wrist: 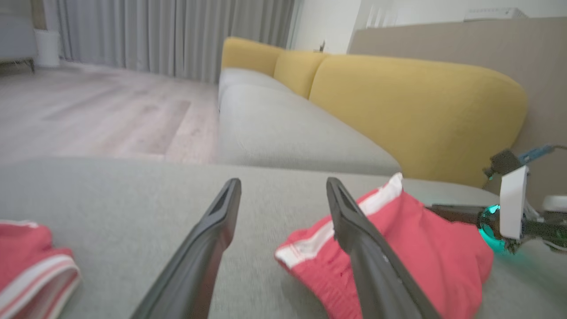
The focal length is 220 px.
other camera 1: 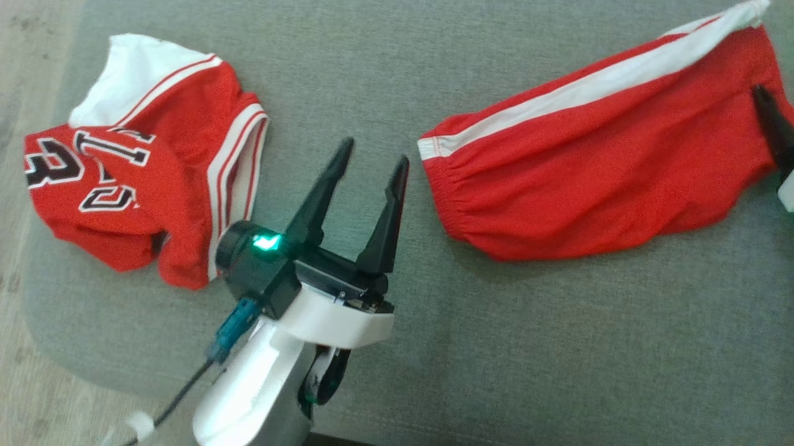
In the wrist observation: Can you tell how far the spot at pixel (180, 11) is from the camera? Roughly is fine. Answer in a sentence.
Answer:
I'd say 9 feet.
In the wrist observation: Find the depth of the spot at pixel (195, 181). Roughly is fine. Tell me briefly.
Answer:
Close to 1 foot.
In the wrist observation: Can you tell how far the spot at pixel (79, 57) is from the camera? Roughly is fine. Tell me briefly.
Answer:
9 feet.
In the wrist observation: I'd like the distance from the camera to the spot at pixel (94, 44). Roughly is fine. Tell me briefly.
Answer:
9 feet, roughly.
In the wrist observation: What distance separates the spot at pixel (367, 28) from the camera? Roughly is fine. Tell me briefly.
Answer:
About 5 feet.
